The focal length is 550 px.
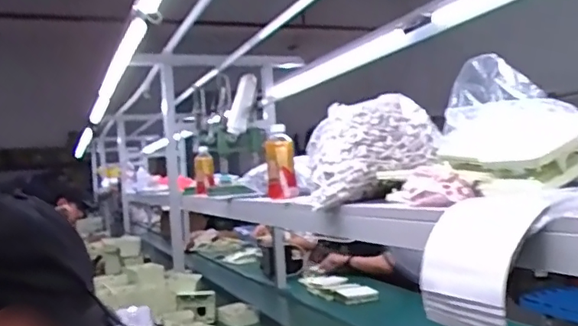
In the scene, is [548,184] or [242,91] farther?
[242,91]

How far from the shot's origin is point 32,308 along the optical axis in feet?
1.90

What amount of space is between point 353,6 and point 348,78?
1.644ft

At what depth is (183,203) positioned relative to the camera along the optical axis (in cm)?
220.8

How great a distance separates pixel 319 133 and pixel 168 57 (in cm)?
117.0

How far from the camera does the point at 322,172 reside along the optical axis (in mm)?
974

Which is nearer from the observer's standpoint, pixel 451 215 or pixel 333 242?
pixel 451 215

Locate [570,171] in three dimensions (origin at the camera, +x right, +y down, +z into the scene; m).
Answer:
(0.310, 0.009, 0.604)

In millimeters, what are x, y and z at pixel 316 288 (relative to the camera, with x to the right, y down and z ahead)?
(110, 508, 2220)

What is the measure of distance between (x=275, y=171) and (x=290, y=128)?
0.97 metres

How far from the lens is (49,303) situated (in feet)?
1.94

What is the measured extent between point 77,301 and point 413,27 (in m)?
1.41

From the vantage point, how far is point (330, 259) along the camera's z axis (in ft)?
8.32

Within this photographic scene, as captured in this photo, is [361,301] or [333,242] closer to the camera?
[361,301]

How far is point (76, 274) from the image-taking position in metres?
0.61

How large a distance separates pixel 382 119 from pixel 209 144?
112.5 cm

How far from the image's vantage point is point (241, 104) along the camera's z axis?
69.49 inches

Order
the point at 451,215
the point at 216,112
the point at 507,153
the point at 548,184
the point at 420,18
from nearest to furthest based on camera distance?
the point at 548,184
the point at 451,215
the point at 507,153
the point at 420,18
the point at 216,112

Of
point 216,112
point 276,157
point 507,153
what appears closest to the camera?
point 507,153

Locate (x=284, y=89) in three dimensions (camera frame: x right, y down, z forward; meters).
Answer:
(-0.021, -0.314, 2.364)

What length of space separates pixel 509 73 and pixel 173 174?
1610mm

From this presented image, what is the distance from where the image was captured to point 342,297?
2.09 metres

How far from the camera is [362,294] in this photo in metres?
2.09
